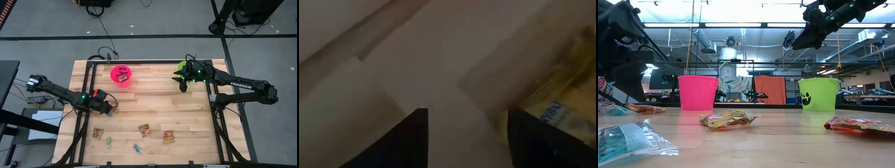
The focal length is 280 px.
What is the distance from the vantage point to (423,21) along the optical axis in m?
0.153

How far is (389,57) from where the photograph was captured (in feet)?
0.491

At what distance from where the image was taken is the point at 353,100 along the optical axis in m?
0.146

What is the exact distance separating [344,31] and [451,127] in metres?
0.078

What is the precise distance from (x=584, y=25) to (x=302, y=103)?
0.507ft

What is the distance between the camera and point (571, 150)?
73 mm

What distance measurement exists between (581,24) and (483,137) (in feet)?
0.265

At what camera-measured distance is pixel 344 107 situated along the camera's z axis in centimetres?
14.5

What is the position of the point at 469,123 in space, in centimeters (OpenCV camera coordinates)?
(1.1, 1.9, 14.2)

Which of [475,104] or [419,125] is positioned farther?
[475,104]

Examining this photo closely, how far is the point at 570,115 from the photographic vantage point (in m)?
0.132

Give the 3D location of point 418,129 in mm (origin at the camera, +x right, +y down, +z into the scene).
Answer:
(-9, 13, 85)

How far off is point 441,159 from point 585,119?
0.229 feet

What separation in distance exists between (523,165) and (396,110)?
7.4 centimetres

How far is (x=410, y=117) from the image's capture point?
3.75 inches

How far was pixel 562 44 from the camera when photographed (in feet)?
0.490

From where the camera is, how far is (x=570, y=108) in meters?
0.134

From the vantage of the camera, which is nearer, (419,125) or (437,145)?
(419,125)

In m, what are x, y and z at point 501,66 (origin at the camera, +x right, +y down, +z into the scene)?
(0.028, -0.009, 0.148)

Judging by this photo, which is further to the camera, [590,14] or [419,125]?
[590,14]

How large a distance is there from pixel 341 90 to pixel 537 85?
3.96 inches
